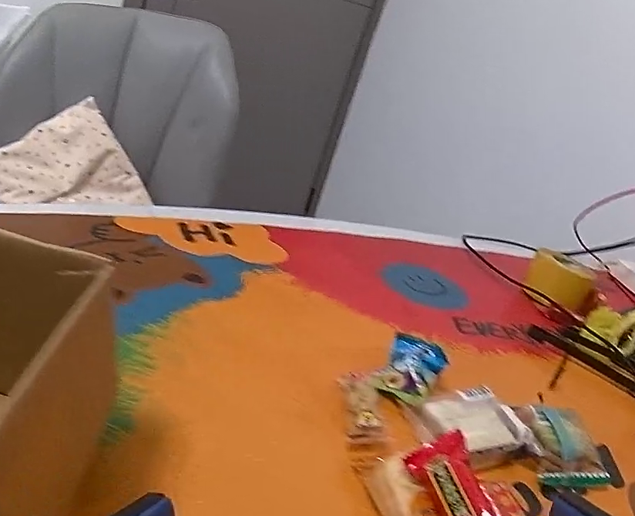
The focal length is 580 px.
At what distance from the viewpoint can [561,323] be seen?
0.603 m

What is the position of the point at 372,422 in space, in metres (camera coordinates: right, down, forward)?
(0.033, 0.099, 0.337)

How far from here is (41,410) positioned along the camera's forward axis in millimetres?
182

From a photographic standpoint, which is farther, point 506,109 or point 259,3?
point 259,3

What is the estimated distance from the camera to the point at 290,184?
2.269 m

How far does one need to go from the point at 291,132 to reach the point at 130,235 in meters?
1.719

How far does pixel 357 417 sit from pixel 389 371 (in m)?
0.071

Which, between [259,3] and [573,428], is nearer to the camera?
[573,428]

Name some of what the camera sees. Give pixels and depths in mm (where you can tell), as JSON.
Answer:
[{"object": "white pack", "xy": [473, 425]}, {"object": "grey chair", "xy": [122, 93], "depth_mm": 1061}, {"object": "red candy bar", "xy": [458, 494], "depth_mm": 261}, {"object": "blue bag", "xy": [414, 358], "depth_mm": 399}]

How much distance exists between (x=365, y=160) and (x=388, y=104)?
22.0 centimetres

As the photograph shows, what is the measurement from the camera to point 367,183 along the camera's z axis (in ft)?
6.466

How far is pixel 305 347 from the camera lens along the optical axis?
1.390 ft

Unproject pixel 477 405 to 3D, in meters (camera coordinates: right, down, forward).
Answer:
(0.106, 0.097, 0.363)

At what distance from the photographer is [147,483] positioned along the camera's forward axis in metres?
0.270

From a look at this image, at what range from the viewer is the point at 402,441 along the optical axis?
1.159ft

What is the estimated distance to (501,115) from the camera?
137.9cm

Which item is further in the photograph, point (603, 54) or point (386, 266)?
point (603, 54)

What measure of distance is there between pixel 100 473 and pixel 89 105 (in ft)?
2.955
